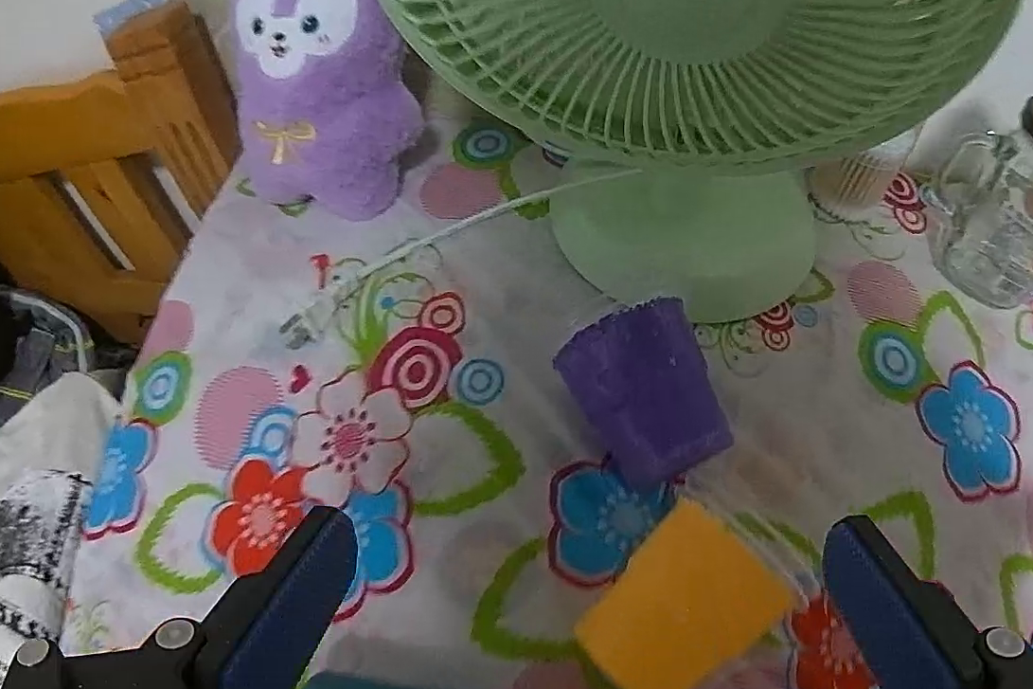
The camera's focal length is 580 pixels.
With the purple cup at <644, 392> as the reference, is the purple plush at <315, 63> to its left or right in the image?
a. left b. right
a
Which horizontal direction does the orange cup at <680, 608> take toward the purple plush at <315, 63> in this image, right or left?
a. right b. left
b
Judging by the image, which way, down or up, should the purple cup at <644, 392> go to reach the orange cup at <680, 608>?
a. up b. down
b
